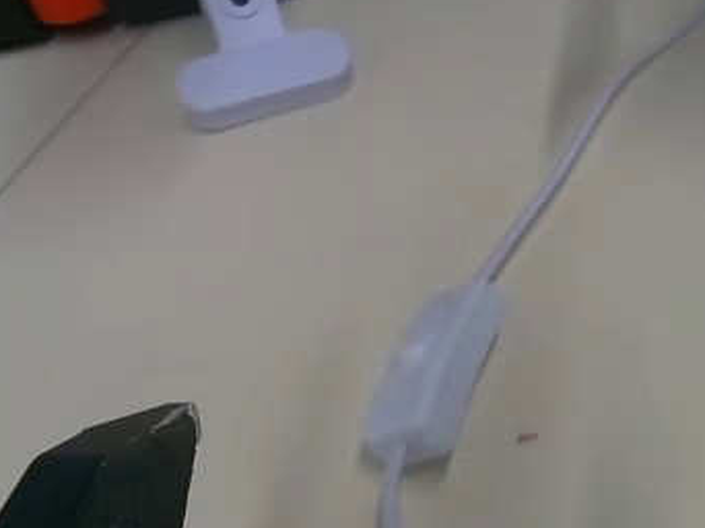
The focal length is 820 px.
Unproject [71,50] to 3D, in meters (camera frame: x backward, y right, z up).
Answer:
(-0.404, -0.132, 0.100)

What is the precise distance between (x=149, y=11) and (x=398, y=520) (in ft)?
0.973

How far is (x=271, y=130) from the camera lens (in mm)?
331

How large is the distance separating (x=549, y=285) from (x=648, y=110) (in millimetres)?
92

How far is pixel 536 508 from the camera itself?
192mm

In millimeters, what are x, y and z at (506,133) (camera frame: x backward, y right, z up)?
(-297, 56, 47)

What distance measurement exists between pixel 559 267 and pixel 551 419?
2.18 inches

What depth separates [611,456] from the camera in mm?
198

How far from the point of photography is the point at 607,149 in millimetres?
278

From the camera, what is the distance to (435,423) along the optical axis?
0.676 feet

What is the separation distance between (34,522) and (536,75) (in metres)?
0.287

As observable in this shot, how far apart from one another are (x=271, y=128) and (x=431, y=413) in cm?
16.5

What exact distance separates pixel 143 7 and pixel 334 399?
0.254 m

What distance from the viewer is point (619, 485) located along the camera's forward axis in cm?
19.2

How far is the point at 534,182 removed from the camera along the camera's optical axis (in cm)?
27.4

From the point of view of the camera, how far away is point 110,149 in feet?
1.116

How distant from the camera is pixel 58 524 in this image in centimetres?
6.6

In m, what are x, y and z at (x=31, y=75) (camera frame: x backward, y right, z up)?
(-0.393, -0.147, 0.086)
